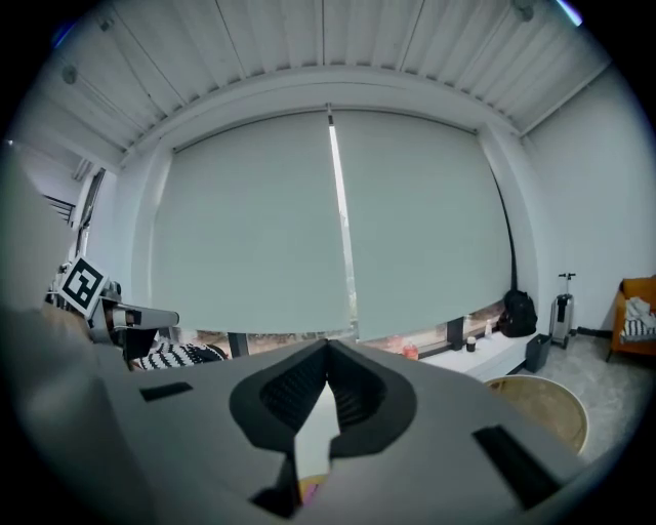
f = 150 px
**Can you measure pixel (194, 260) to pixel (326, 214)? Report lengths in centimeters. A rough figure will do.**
about 103 centimeters

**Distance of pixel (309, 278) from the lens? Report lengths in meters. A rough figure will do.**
about 0.93 meters

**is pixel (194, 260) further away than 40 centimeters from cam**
yes

